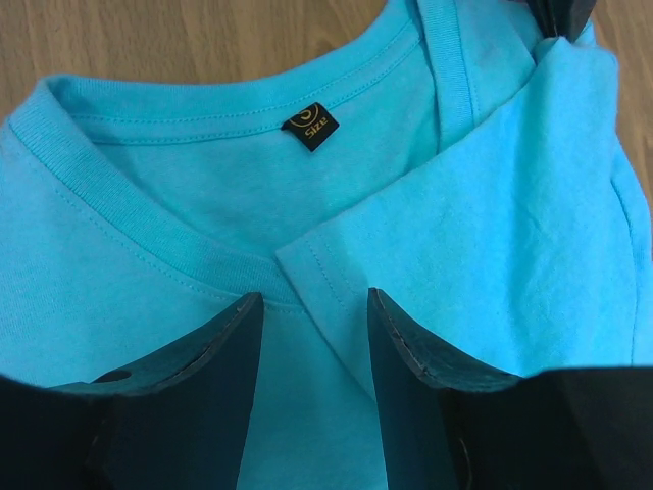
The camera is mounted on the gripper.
Prompt: State the lateral offset of the t-shirt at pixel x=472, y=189 with respect to the gripper tips. No need to be exact.
Response: right 67 mm

Prompt: Please tell me the depth of the t-shirt as seen from the camera. No need to be exact.
Response: 172 mm

